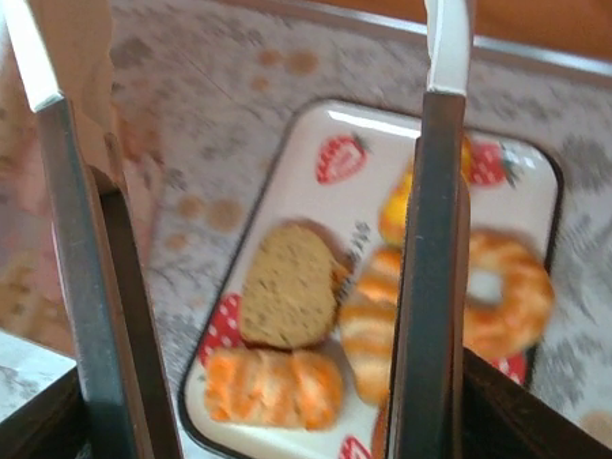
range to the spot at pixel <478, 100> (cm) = 55.9
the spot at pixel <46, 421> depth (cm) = 6.7
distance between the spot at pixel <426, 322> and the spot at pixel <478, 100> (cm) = 52.8
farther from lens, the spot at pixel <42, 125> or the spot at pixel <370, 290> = spot at pixel <370, 290>
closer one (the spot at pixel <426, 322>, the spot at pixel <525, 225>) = spot at pixel <426, 322>
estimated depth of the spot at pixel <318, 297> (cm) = 46.1
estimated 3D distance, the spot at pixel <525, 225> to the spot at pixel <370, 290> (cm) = 16.2
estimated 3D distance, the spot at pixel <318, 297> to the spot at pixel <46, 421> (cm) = 39.8
